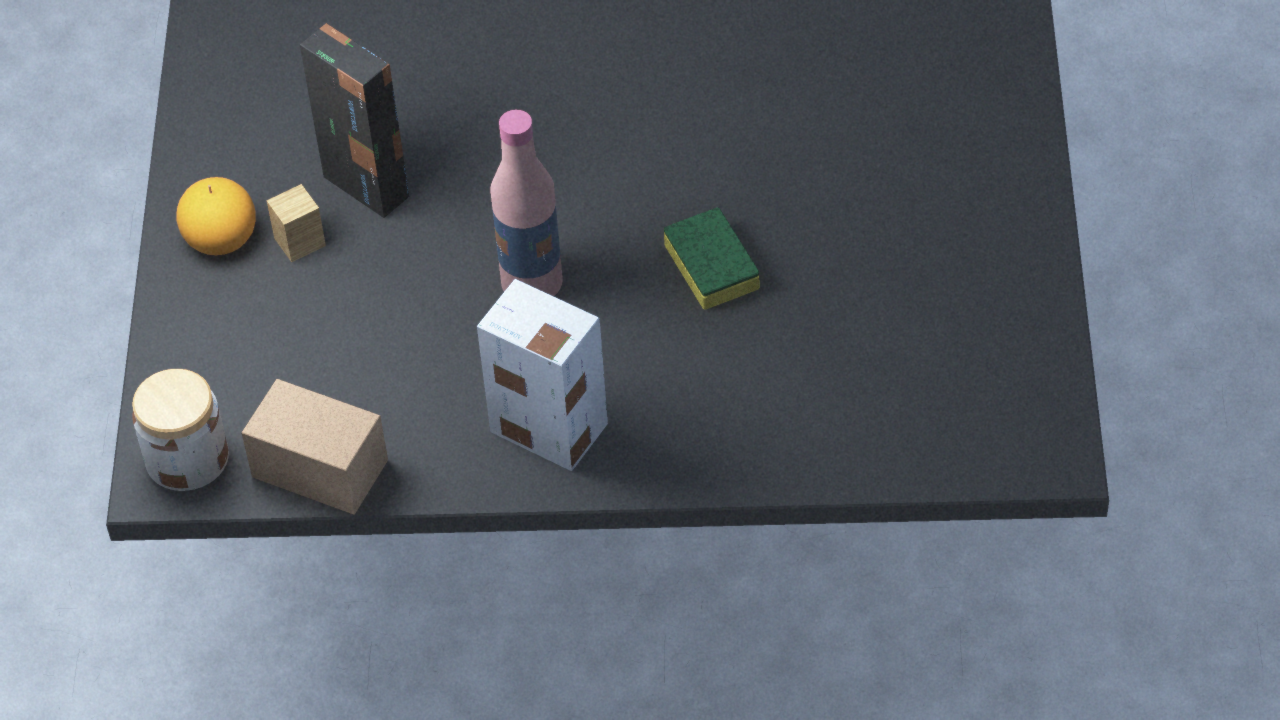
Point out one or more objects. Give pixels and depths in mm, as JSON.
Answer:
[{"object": "bottle", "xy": [525, 210], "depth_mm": 2891}]

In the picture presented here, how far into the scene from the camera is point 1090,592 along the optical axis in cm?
355.8

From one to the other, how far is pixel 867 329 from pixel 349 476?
1.715 feet

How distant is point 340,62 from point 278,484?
406 mm

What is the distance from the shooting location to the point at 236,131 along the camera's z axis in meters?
3.152

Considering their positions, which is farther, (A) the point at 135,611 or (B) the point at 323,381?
(A) the point at 135,611

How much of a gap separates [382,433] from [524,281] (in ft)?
0.732

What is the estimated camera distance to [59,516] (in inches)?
144.76

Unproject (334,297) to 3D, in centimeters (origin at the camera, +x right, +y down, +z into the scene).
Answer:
(-29.7, -6.1, 301.6)

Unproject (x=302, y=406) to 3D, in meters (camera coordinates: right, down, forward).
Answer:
(-0.310, 0.043, 2.847)

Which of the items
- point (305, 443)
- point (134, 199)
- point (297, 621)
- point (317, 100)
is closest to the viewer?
point (305, 443)

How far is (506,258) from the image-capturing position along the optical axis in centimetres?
295.7

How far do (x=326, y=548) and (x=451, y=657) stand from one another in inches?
8.52

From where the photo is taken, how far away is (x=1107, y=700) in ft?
11.384

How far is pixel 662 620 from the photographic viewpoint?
355.6cm

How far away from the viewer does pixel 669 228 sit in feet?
9.899

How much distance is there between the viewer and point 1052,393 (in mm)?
2913

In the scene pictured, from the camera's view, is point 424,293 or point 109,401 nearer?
point 424,293
